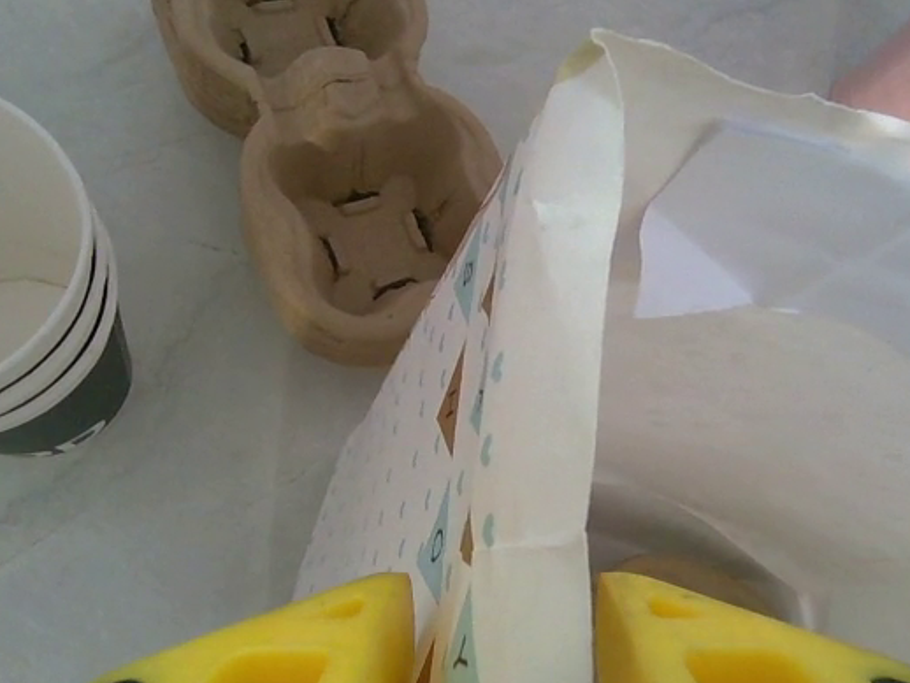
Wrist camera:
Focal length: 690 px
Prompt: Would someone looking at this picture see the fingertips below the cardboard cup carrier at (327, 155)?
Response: Yes.

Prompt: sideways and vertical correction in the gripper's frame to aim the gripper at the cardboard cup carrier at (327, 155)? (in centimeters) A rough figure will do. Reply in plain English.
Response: The alignment correction needed for the cardboard cup carrier at (327, 155) in the gripper's frame is 7 cm left and 2 cm up.

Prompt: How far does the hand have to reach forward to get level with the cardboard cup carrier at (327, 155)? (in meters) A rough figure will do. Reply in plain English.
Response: The cardboard cup carrier at (327, 155) lies ahead of the gripper tips, along the gripper axis, by 0.22 m.

